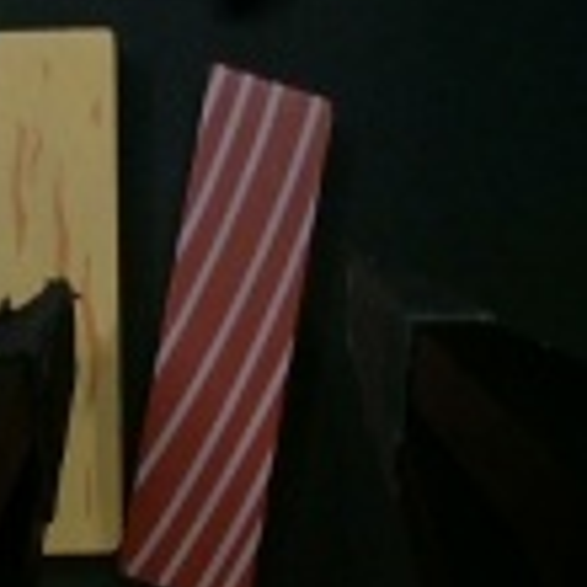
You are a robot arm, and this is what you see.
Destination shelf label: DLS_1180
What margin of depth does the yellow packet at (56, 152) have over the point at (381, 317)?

Roughly 3.5 centimetres farther from the camera.

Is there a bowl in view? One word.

No

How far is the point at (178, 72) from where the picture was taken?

About 18.1 centimetres from the camera.

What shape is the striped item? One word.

Rectangular

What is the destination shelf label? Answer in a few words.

DLS_1180

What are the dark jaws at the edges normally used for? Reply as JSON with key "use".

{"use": "gripping objects"}

